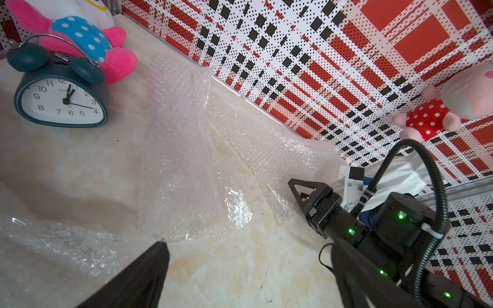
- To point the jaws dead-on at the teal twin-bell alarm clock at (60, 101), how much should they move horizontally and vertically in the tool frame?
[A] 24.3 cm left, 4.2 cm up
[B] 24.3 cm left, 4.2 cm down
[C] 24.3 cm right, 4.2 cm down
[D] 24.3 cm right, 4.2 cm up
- A
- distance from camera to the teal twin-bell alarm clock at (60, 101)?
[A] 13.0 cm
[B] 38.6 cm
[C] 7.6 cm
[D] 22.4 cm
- D
